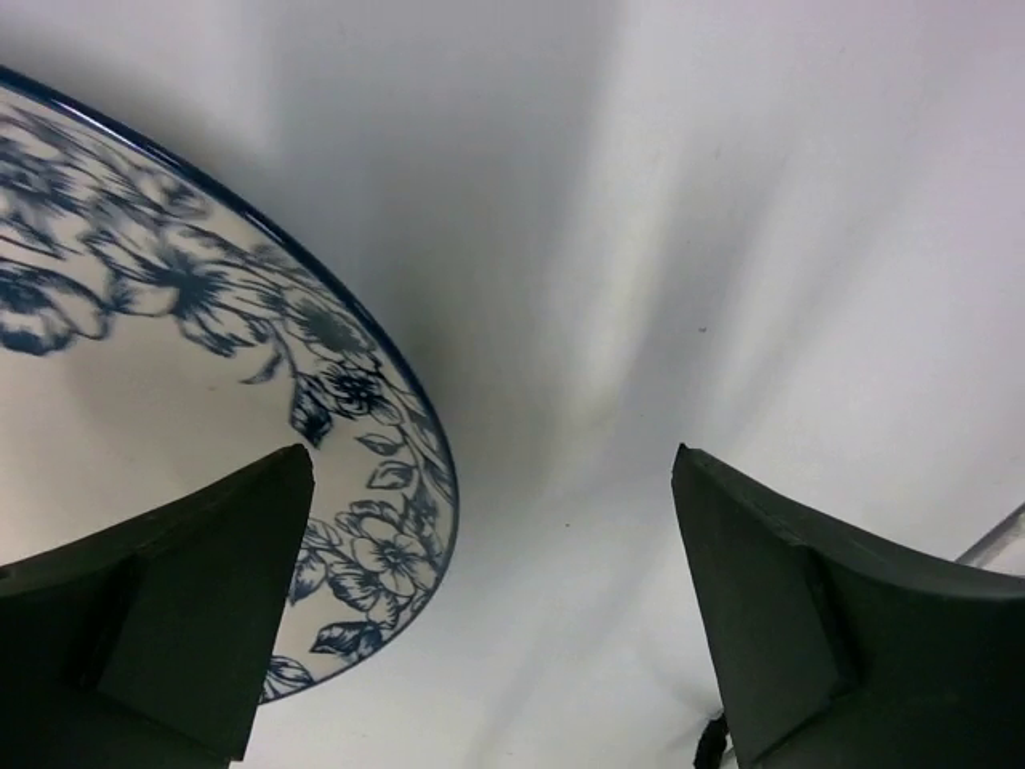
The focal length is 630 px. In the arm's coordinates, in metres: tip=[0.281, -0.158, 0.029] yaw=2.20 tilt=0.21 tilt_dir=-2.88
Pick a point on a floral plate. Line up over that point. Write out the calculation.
Floral plate: at (176, 337)
Going straight down, the gripper lands at: (486, 403)
Offset right in the picture ~ -0.069 m
Offset up in the picture ~ 0.029 m
Picture right, in the arm's axes = (cos(yaw), sin(yaw)) = (cos(2.20), sin(2.20)) = (-0.589, 0.808)
Picture up, in the arm's axes = (-sin(yaw), cos(yaw)) = (-0.808, -0.589)
Move = offset right * picture right + offset up * picture up = -0.069 * (-0.589, 0.808) + 0.029 * (-0.808, -0.589) = (0.017, -0.073) m
Goal = tip + move = (0.281, -0.158) + (0.017, -0.073) = (0.298, -0.231) m
Distance to move = sqrt(0.017**2 + (-0.073)**2) = 0.075 m
Lined up before the move (within 0.02 m)? 0.075 >= 0.02, so no
